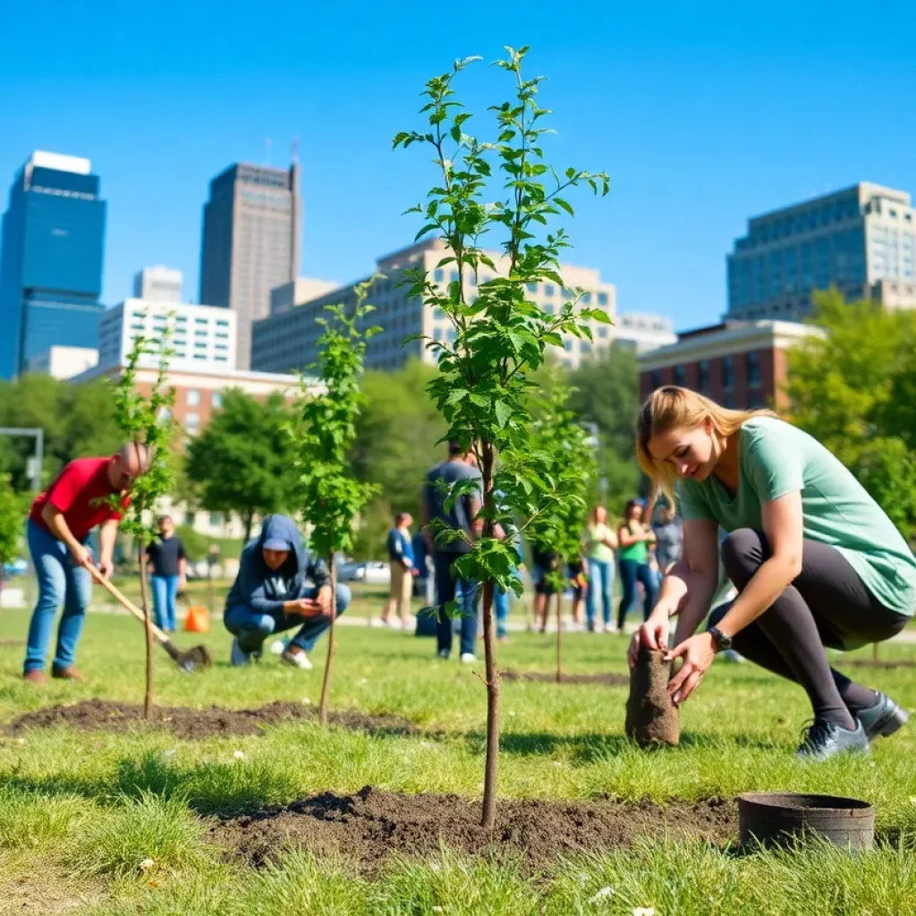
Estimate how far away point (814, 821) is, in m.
3.02
